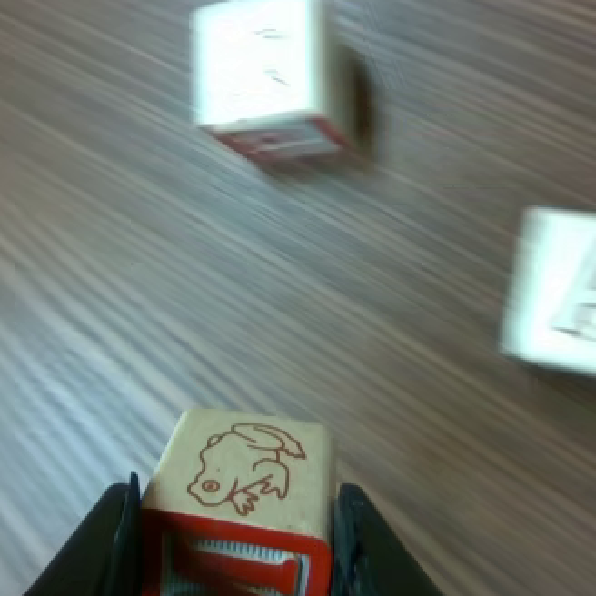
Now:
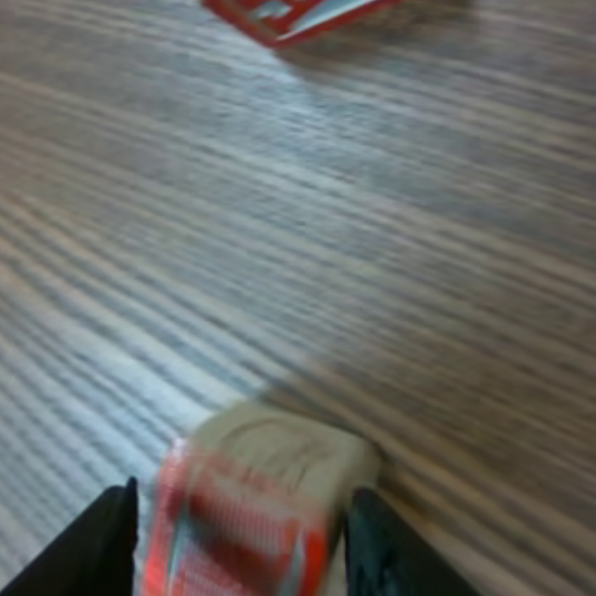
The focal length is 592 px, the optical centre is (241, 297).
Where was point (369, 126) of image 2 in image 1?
[305, 225]
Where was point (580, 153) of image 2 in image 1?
[429, 270]
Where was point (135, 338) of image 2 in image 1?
[114, 342]
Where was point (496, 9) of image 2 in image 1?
[396, 170]
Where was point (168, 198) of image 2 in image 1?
[157, 245]
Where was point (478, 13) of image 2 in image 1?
[384, 169]
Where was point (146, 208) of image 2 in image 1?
[139, 248]
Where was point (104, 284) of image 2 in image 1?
[97, 298]
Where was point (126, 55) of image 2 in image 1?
[144, 137]
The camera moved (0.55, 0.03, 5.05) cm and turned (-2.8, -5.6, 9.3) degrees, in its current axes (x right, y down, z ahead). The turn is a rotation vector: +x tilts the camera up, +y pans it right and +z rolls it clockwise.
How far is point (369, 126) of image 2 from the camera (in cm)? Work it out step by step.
Same point in image 1: (305, 225)
Lens distortion: small
With the camera's turn undone = (305, 225) rotated by (2.8, 5.6, -9.3) degrees = (350, 180)
Parallax in y = 180 - 126 = 54 px
Pixels from centre = 180 - 297 = -117 px
Depth = (focal length * move down - pixels from centre * move ahead) / parallax = (592 * 0.03 - (-117) * 5.05) / 54 = (17.76 - (-590.85)) / 54 = 608.61 / 54 = 11.3 cm
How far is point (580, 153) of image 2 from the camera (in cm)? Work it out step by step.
Same point in image 1: (429, 270)
Lens distortion: small
With the camera's turn undone = (429, 270) rotated by (2.8, 5.6, -9.3) degrees = (486, 203)
Parallax in x = 486 - 580 = -94 px
Pixels from centre = 486 - 241 = 245 px
Depth = (focal length * move right - pixels from centre * move ahead) / parallax = (592 * 0.55 - 245 * 5.05) / (-94) = (325.6 - 1237.25) / (-94) = -911.65 / (-94) = 9.7 cm
